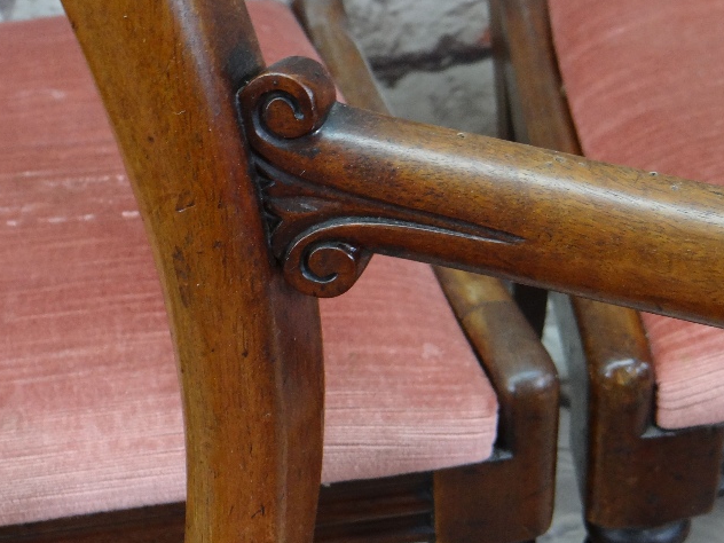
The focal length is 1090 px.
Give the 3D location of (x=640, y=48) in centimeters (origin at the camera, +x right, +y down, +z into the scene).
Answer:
(21, -17, 83)

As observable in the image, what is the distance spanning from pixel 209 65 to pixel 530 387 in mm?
321

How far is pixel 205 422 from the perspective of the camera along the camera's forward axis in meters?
0.41

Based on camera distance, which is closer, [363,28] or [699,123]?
[699,123]

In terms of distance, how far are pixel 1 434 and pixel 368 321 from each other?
0.21 m

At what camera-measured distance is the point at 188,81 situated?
0.35m

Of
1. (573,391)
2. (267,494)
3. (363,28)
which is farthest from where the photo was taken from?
(363,28)

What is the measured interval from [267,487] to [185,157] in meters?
0.14

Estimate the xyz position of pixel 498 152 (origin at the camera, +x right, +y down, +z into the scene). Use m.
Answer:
(0.05, -0.04, 0.38)

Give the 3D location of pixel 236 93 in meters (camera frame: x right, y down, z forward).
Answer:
(-0.04, -0.06, 0.36)

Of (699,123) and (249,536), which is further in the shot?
(699,123)

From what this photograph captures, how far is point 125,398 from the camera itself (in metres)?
0.57

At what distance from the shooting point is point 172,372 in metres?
0.58

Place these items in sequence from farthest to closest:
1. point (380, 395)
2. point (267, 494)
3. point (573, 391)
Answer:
point (573, 391)
point (380, 395)
point (267, 494)

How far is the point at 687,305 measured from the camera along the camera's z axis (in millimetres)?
374

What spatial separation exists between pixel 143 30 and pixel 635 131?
484 mm

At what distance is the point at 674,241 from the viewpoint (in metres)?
0.37

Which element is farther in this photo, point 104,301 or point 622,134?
point 622,134

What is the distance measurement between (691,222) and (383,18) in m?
1.05

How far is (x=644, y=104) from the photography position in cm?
77

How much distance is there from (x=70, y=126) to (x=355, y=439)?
1.16 ft

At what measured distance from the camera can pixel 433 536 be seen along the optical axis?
646mm

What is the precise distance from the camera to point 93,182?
0.72m
